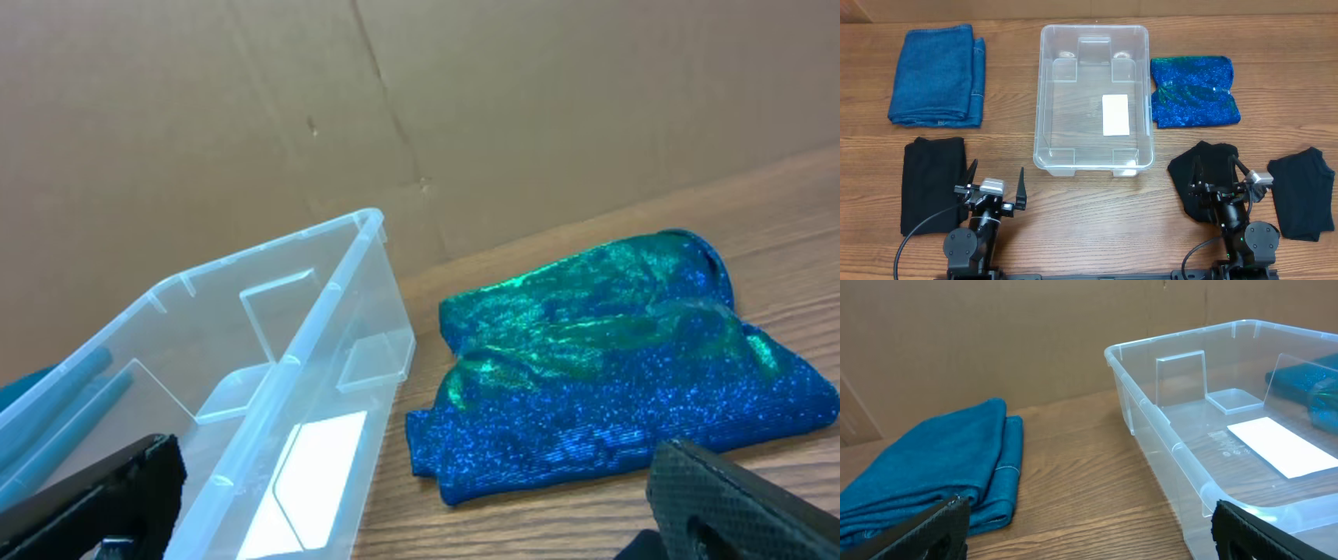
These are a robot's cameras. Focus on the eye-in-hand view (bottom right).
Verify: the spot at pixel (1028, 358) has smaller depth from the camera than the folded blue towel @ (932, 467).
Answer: no
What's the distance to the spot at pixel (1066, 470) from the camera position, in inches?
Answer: Close to 15.1 inches.
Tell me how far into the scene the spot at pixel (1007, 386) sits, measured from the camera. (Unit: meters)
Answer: 0.593 meters, roughly.
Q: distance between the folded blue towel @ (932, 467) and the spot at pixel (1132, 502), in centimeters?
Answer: It comes to 28.3 centimeters.
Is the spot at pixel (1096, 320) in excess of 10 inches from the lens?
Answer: yes
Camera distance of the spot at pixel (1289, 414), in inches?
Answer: Its depth is about 15.3 inches.
